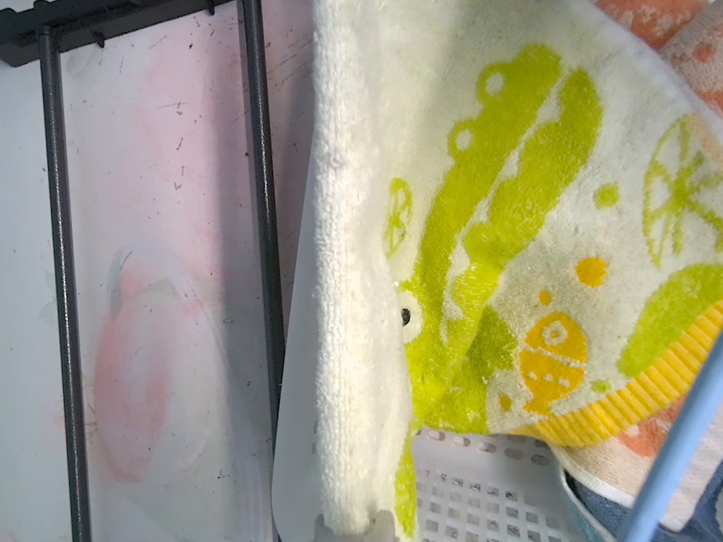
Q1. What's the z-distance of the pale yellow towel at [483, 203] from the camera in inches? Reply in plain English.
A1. Somewhere near 8.0 in.

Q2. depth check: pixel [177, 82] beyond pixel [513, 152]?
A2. Yes.

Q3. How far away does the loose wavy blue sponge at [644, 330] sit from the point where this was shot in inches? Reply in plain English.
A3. The camera can't see the loose wavy blue sponge from here.

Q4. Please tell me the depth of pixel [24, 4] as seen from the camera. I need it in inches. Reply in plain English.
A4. It's 15.1 in away.

